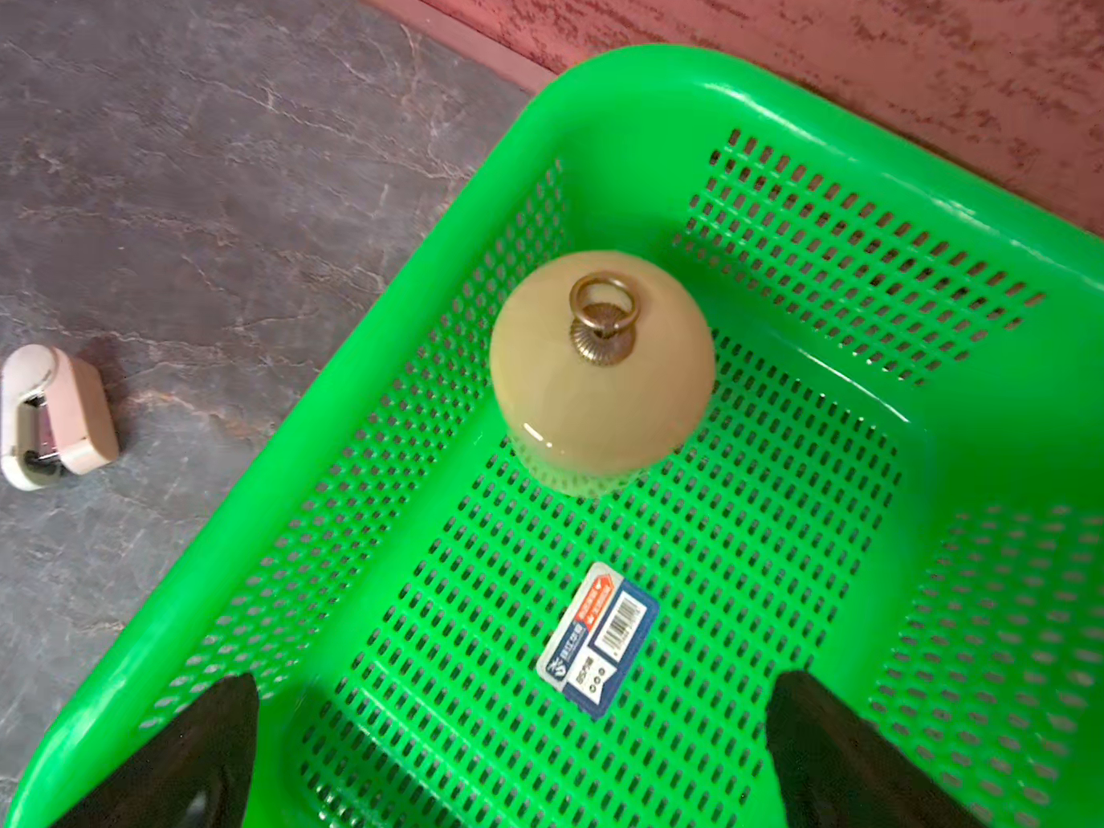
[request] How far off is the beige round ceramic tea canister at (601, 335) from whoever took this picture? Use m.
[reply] 0.184 meters
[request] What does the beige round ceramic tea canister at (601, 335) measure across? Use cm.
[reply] 8.0 centimeters
